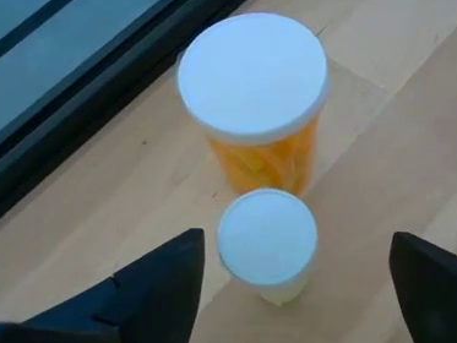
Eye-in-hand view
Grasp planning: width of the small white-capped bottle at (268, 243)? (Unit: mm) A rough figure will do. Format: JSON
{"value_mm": 27}
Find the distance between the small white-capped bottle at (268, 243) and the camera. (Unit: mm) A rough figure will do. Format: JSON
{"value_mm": 103}
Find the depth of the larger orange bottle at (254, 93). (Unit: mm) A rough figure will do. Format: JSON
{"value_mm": 116}
